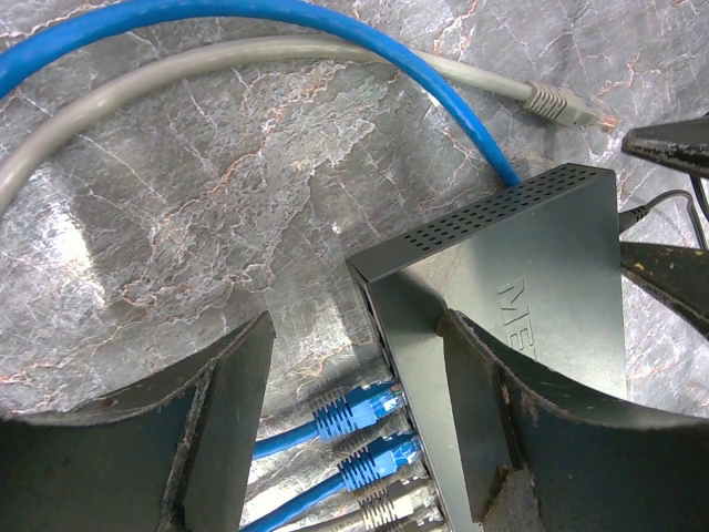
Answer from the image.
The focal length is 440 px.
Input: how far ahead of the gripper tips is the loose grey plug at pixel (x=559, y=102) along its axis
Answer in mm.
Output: 71
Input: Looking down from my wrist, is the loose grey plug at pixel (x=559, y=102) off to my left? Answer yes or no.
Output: no
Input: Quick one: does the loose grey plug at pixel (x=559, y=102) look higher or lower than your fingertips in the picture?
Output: higher
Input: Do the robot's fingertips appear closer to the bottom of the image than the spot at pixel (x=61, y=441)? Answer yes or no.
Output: no
